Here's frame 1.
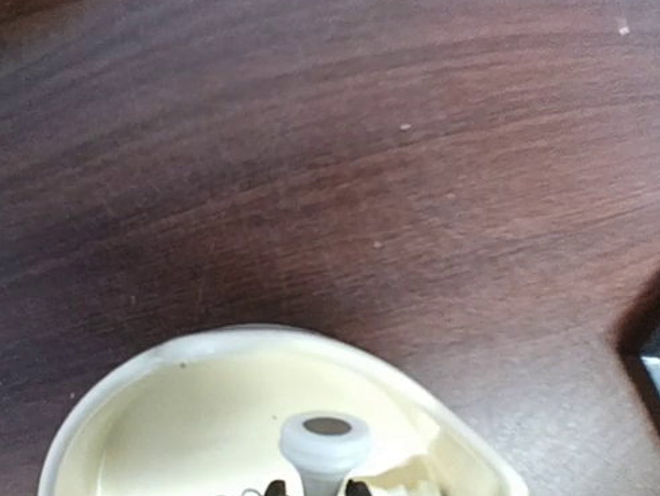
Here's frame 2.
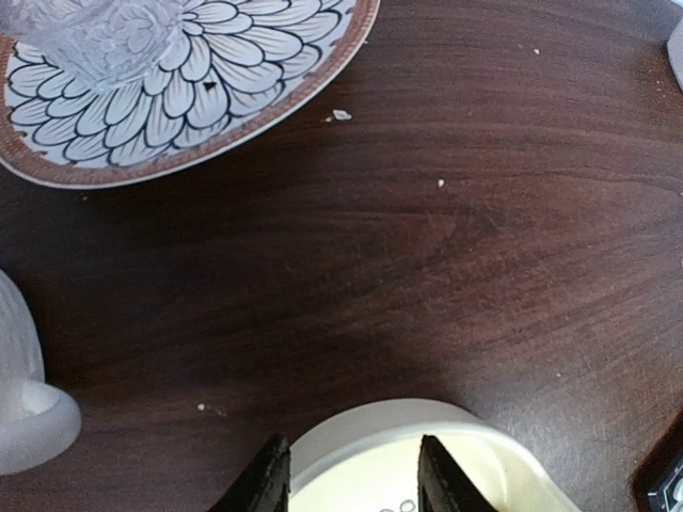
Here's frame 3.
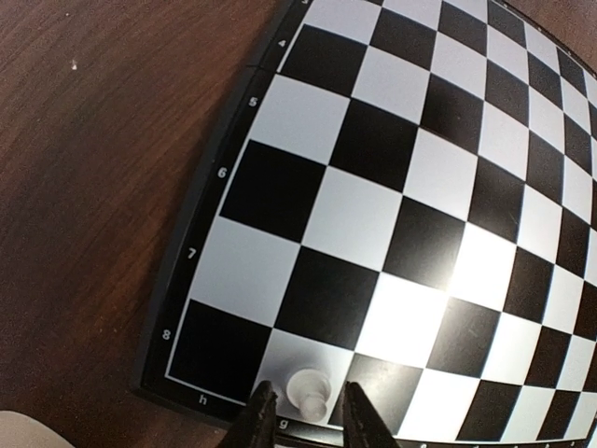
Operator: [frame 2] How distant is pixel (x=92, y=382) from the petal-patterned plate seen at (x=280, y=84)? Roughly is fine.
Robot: 154 millimeters
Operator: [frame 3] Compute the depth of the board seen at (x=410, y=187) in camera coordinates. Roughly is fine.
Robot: 120 millimeters
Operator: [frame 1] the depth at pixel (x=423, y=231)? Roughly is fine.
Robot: 154 millimeters
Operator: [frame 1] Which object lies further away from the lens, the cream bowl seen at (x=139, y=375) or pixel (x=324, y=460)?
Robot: the cream bowl seen at (x=139, y=375)
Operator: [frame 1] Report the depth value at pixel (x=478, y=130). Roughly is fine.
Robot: 162 millimeters
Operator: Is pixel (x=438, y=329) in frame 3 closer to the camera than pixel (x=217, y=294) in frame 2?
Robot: yep
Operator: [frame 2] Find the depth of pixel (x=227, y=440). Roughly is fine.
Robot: 135 millimeters
